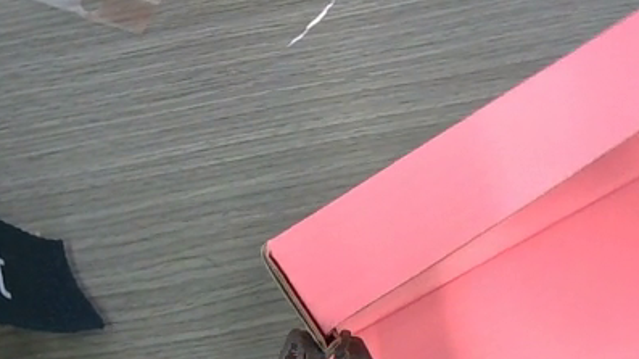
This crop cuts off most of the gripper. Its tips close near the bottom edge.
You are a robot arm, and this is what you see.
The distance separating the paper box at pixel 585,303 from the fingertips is nine centimetres.
